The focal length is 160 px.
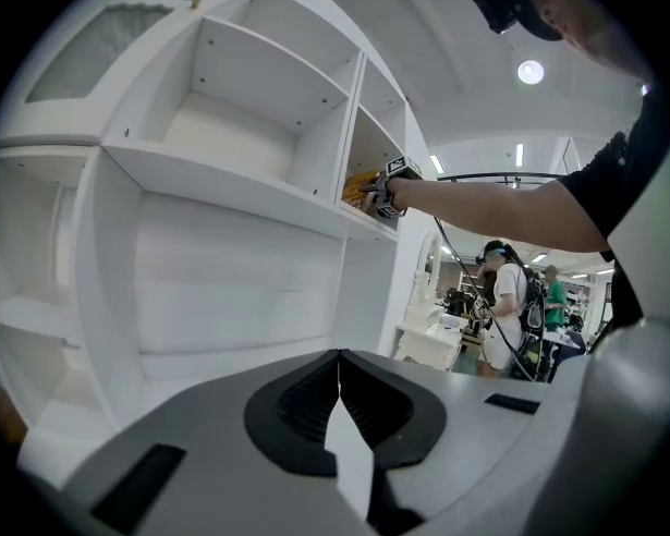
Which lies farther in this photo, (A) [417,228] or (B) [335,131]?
(A) [417,228]

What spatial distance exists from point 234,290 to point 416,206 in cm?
53.8

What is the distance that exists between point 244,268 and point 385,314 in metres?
0.470

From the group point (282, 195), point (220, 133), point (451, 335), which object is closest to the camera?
point (282, 195)

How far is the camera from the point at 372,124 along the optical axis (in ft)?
1.286

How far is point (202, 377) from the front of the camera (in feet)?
1.178

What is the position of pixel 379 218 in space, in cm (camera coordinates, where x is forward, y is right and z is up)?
(55.5, 15.7, 17.5)

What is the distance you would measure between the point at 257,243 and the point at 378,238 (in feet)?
1.250

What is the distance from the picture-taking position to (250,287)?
467 millimetres

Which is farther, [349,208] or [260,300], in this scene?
[260,300]

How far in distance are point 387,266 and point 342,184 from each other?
318 mm

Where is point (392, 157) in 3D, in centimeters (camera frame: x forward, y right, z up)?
(52.3, 21.2, 41.0)

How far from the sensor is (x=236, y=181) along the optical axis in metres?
0.228

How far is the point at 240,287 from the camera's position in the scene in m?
0.447

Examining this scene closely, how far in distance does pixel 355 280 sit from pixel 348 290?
2.19 inches

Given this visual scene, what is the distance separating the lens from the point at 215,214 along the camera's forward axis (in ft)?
1.231

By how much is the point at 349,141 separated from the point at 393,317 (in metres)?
1.130

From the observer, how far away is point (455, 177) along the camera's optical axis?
329.1 cm

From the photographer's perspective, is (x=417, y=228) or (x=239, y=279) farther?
(x=417, y=228)

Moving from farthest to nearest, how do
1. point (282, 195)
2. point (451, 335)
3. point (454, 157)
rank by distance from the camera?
1. point (454, 157)
2. point (451, 335)
3. point (282, 195)

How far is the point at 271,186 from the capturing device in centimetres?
24.4

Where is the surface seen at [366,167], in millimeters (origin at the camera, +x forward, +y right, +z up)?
(608, 129, 414)

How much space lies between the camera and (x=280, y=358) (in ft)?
1.808
